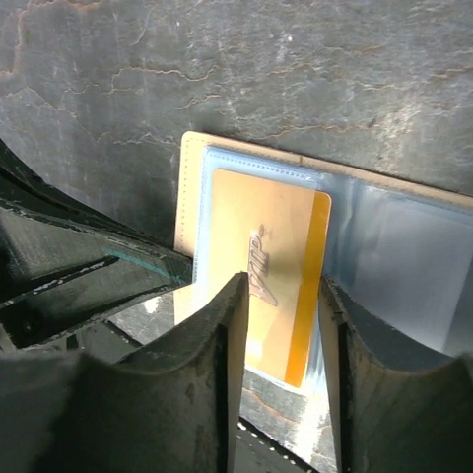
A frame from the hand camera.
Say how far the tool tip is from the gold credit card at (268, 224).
2.5 centimetres
